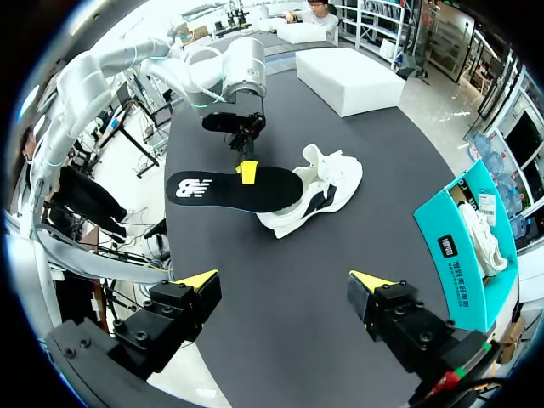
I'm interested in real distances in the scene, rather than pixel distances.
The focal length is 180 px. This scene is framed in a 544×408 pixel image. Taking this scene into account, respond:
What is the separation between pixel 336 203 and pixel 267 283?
24.9 cm

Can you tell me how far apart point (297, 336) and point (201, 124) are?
32.08 inches

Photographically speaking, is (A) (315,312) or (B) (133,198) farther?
(B) (133,198)

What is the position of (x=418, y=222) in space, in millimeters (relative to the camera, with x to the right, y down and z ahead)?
(363, 36, 385)

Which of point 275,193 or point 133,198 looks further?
point 133,198

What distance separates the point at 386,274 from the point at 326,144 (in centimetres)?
40.2

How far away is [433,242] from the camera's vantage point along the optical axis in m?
0.339

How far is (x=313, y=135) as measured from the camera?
53.1 centimetres

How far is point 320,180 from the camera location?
353 millimetres

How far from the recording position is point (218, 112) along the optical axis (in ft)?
0.839

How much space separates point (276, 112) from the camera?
0.595m

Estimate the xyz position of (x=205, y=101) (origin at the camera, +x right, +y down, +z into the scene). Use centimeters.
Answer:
(-17.6, -23.8, 31.5)

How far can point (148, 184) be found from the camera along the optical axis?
157.6cm

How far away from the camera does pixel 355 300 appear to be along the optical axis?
0.312 feet

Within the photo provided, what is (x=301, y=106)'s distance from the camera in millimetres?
595

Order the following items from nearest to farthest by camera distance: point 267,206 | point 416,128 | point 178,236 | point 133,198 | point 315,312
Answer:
point 267,206, point 315,312, point 178,236, point 416,128, point 133,198

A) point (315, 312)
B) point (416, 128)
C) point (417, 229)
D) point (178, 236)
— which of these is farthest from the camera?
point (416, 128)

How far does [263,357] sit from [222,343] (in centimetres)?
11.1

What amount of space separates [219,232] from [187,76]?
39.3 centimetres

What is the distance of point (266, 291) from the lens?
15.10 inches

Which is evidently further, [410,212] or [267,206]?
[410,212]

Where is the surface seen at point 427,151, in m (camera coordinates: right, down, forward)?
(0.515, -0.208, 0.469)

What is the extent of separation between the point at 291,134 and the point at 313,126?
81mm
